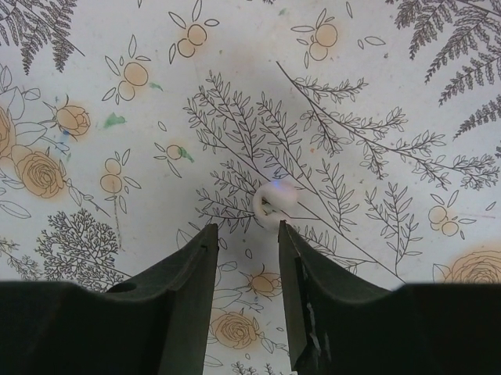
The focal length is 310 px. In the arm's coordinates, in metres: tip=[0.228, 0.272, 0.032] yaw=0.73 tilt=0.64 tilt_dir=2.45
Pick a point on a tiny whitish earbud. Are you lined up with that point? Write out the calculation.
Tiny whitish earbud: pixel (273, 204)
Going straight down, the gripper lands at: (252, 217)
Error right in the picture ≈ 0.012 m
Error up in the picture ≈ 0.008 m
Picture right, in the arm's axes = (cos(yaw), sin(yaw)) = (cos(0.73), sin(0.73)) = (0.745, 0.667)
Picture up, in the arm's axes = (-sin(yaw), cos(yaw)) = (-0.667, 0.745)
Move = error right · picture right + error up · picture up = 0.012 · (0.745, 0.667) + 0.008 · (-0.667, 0.745) = (0.004, 0.014) m
New position = tip + move = (0.228, 0.272) + (0.004, 0.014) = (0.232, 0.286) m
Distance to move = √(0.004² + 0.014²) = 0.015 m
Lined up (within 0.02 m)? 0.015 < 0.02, so yes
